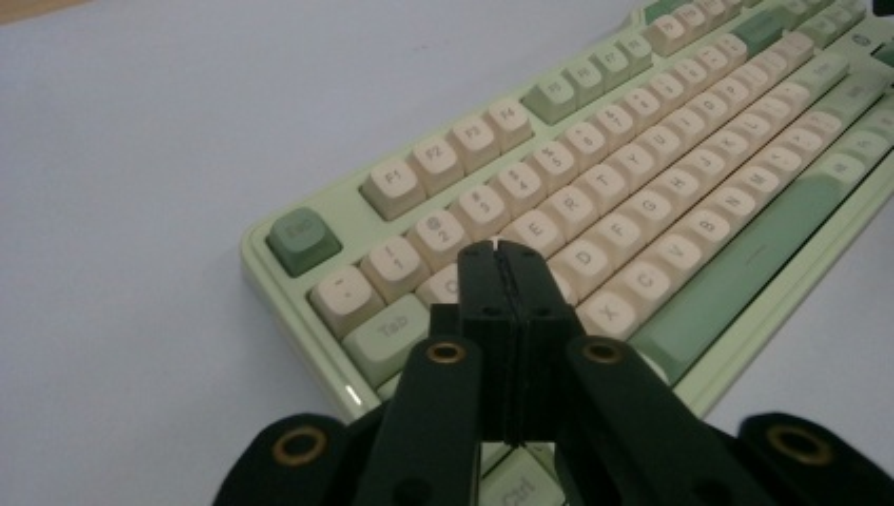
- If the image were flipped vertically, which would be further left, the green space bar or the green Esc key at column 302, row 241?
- the green Esc key
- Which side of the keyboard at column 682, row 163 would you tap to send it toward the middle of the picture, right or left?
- right
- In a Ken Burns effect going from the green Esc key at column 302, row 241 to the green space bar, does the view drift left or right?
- right
